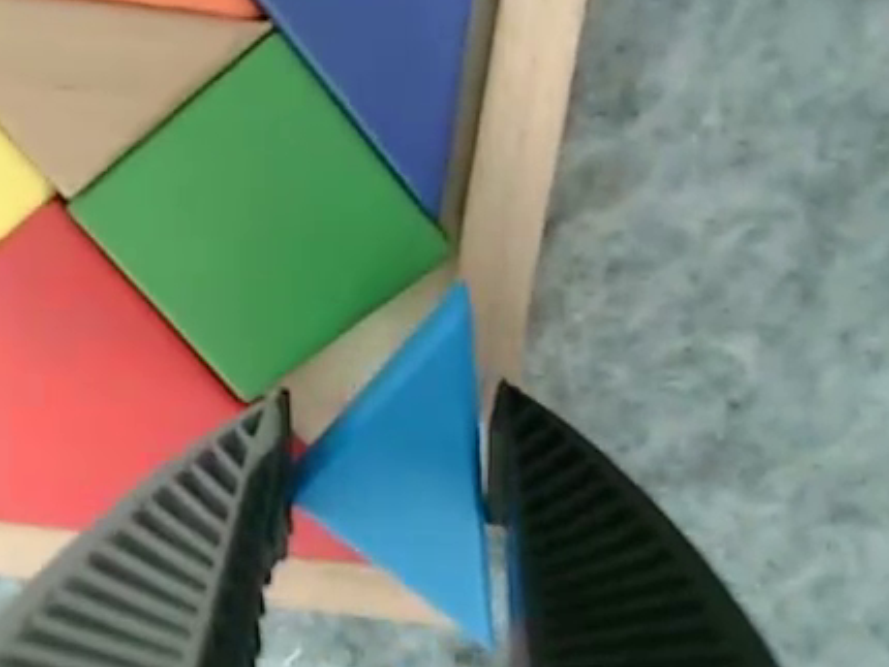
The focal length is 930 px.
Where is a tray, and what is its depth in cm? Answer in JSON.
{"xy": [542, 77], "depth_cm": 11.3}
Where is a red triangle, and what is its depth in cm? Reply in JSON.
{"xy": [15, 366], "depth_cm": 12.9}
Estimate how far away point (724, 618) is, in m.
0.085
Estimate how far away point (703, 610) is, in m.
0.086
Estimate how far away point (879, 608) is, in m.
0.151
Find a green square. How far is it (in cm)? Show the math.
Location: (261, 224)
Opposite edges: (170, 119), (345, 328)
Apparent size = √((345 − 170)² + (328 − 119)²) = 273 px
True size ≈ 3.5 cm
Distance from the camera = focal length × true size ÷ apparent size = 930 × 3.5 ÷ 273 = 11.9 cm
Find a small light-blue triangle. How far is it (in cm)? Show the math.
Location: (408, 447)
Opposite edges: (296, 477), (480, 465)
Apparent size = √((480 − 296)² + (477 − 465)²) = 184 px
True size ≈ 2.3 cm
Distance from the camera = focal length × true size ÷ apparent size = 930 × 2.3 ÷ 184 = 11.6 cm
